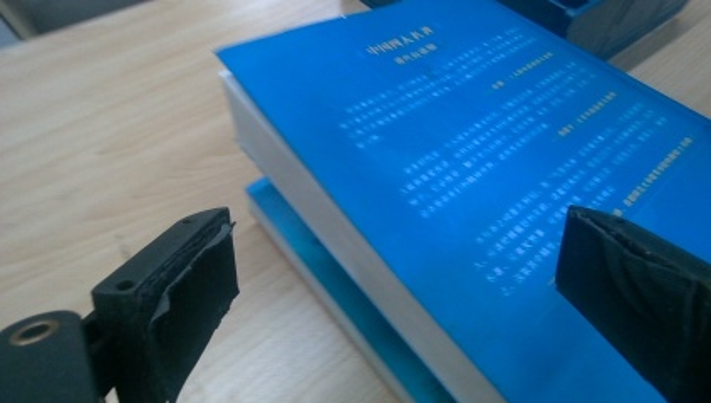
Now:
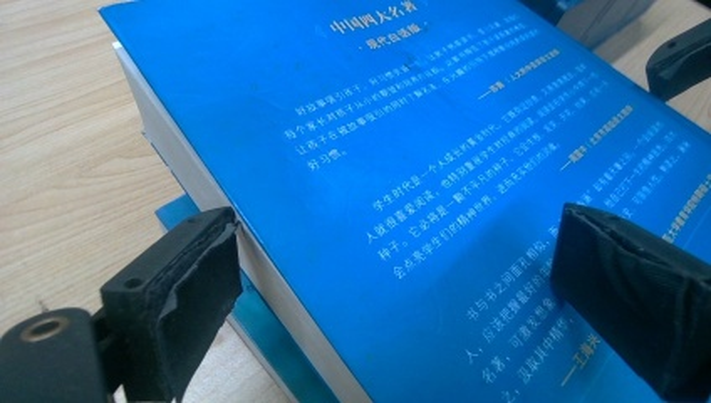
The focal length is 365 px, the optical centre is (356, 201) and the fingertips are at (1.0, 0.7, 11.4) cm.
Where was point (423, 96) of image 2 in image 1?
[439, 95]
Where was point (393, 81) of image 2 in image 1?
[416, 86]
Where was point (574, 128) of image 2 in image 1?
[563, 111]
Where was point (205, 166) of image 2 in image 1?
[291, 149]
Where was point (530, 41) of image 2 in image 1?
[527, 47]
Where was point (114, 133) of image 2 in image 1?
[211, 137]
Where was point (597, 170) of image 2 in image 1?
[582, 141]
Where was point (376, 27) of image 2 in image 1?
[402, 48]
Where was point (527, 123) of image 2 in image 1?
[523, 110]
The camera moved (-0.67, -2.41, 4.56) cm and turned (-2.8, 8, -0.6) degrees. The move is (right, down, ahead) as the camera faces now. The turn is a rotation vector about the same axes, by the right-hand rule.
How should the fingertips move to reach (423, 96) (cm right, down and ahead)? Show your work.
Match in image 1: (439, 95)
Lens distortion: small
Without the rotation = (439, 95) rotated by (2.8, -8, 0.6) degrees = (389, 79)
Shift in x = 389 - 423 = -34 px
Pixels from centre = 389 - 356 = 33 px
Depth = (focal length * move right - pixels from centre * move ahead) / shift = (365 * (-0.67) - 33 * 4.56) / (-34) = (-244.55 - 150.48) / (-34) = -395.03 / (-34) = 11.6 cm
Right of the camera = (x - centre x) * depth / focal length = (423 - 356) * 11.6 / 365 = 2.1 cm
Down from the camera = (y - centre y) * depth / focal length = (96 - 201) * 11.6 / 365 = -3.3 cm
From the fingertips = (right, down, depth) - fingertips = (2.1, -3.3, 11.6) - (1.0, 0.7, 11.4) = (1.1, -4.0, 0.2) cm
Would closing now pinch that exact spot? no
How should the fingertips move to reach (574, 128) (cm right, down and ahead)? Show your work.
Match in image 1: (563, 111)
Lens distortion: small
Without the rotation = (563, 111) rotated by (2.8, -8, 0.6) degrees = (503, 100)
Shift in x = 503 - 574 = -71 px
Pixels from centre = 503 - 356 = 147 px
Depth = (focal length * move right - pixels from centre * move ahead) / shift = (365 * (-0.67) - 147 * 4.56) / (-71) = (-244.55 - 670.32) / (-71) = -914.87 / (-71) = 12.9 cm
Right of the camera = (x - centre x) * depth / focal length = (574 - 356) * 12.9 / 365 = 7.7 cm
Down from the camera = (y - centre y) * depth / focal length = (128 - 201) * 12.9 / 365 = -2.6 cm
From the fingertips = (right, down, depth) - fingertips = (7.7, -2.6, 12.9) - (1.0, 0.7, 11.4) = (6.7, -3.3, 1.5) cm
Would closing now pinch that exact spot? no
